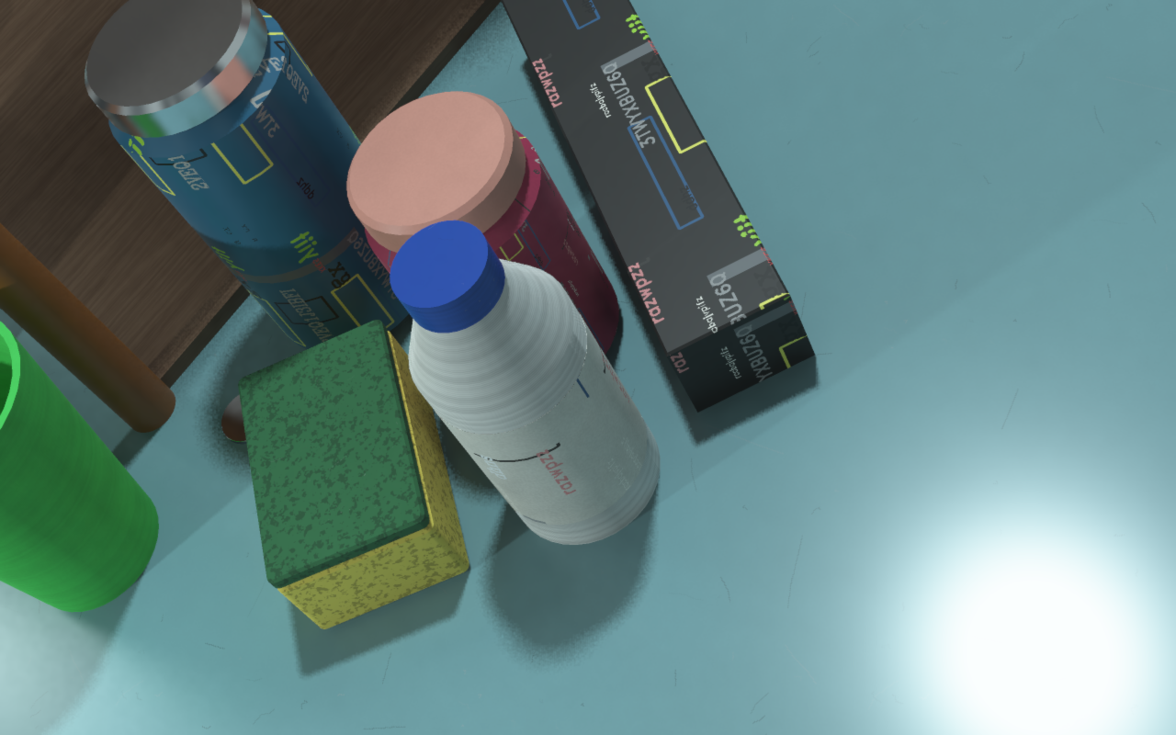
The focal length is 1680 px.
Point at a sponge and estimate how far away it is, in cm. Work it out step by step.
Position in the image: (349, 478)
Endpoints: (314, 346), (376, 607)
Size in the image = √((376 - 314)² + (607 - 346)²) = 268 px
True size ≈ 9.4 cm
Depth = focal length × true size / size in the image = 1680 × 9.4 / 268 = 58.9 cm
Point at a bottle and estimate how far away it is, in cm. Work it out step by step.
Position in the image: (524, 386)
Endpoints: (446, 426), (592, 335)
Size in the image = √((592 - 446)² + (426 - 335)²) = 172 px
True size ≈ 5.1 cm
Depth = focal length × true size / size in the image = 1680 × 5.1 / 172 = 49.8 cm
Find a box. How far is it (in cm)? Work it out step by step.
Position in the image: (661, 197)
Endpoints: (597, 207), (711, 152)
Size in the image = √((711 - 597)² + (207 - 152)²) = 127 px
True size ≈ 4.4 cm
Depth = focal length × true size / size in the image = 1680 × 4.4 / 127 = 58.2 cm
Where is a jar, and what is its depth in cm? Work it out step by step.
Position in the image: (244, 156)
Endpoints: (190, 225), (331, 102)
Size in the image = √((331 - 190)² + (225 - 102)²) = 187 px
True size ≈ 6.4 cm
Depth = focal length × true size / size in the image = 1680 × 6.4 / 187 = 57.5 cm
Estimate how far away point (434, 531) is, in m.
0.543
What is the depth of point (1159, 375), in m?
0.520
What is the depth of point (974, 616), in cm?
49.9
